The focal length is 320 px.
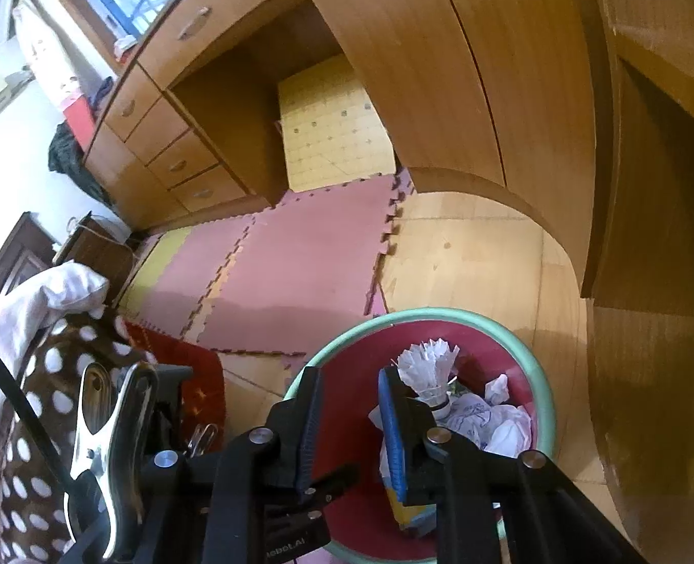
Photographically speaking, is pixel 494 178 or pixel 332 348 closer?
pixel 332 348

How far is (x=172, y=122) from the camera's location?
88.7 cm

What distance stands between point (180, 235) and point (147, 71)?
107.0 centimetres

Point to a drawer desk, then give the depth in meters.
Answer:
[163, 120], 0.889 meters

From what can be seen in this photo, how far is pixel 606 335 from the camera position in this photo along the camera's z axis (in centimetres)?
29.4

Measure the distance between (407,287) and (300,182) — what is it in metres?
0.668

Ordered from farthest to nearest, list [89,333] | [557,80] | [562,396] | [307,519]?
1. [562,396]
2. [89,333]
3. [557,80]
4. [307,519]

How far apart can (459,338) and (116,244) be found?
2264 millimetres

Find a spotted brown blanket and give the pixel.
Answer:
(40, 409)

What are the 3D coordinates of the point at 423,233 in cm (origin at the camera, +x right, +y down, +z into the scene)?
(18.1, -11.5, 72.7)

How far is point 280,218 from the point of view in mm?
1089

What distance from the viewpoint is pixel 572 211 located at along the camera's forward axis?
314mm

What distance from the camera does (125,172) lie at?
133.5 centimetres

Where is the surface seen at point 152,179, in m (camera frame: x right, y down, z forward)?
(-0.969, -0.519, 1.295)

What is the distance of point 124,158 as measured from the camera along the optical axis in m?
1.199

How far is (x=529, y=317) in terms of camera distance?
485 millimetres

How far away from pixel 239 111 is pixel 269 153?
0.697ft

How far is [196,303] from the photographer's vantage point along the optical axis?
1.064 m

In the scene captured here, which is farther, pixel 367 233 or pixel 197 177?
pixel 197 177

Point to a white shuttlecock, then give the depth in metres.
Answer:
(429,368), 0.309 metres
